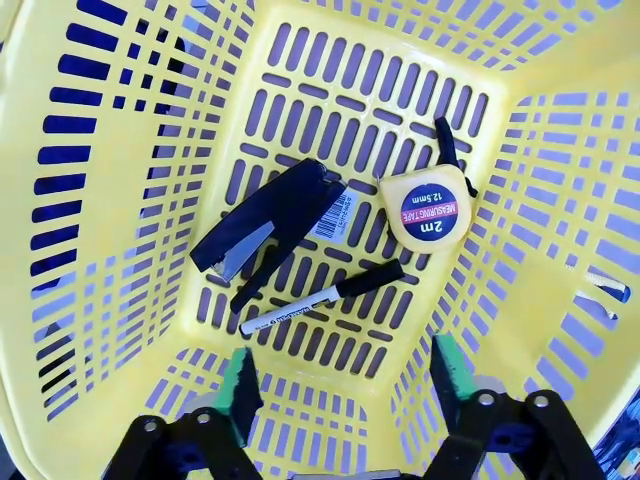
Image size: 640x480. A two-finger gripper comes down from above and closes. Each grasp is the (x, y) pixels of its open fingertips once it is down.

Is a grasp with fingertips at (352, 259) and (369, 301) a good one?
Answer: Yes

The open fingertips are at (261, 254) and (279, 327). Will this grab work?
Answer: No

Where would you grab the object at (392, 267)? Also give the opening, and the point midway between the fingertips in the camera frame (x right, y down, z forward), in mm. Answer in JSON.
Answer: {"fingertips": [[291, 273], [349, 317]], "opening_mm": 57, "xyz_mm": [2, 40, 276]}

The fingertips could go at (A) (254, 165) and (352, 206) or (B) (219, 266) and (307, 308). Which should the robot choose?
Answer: A

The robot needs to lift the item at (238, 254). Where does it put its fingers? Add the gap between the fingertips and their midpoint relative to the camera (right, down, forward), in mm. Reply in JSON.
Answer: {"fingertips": [[251, 170], [325, 240]], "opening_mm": 72, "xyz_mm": [-21, -27, 254]}

